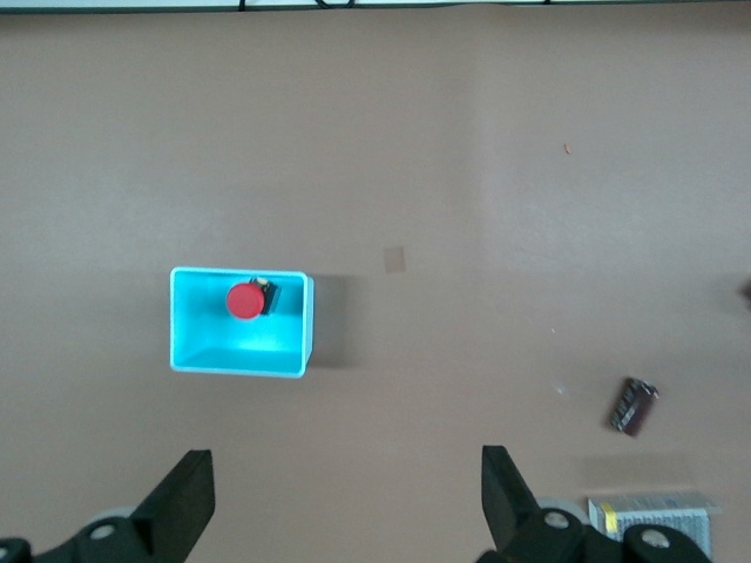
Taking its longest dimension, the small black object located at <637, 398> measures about 6.1 cm.
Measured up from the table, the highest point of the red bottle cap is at 8.0 cm.
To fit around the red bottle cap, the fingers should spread 3.8 cm.
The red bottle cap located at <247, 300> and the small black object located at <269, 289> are 4.3 cm apart.
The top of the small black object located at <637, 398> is 2.2 cm above the table.
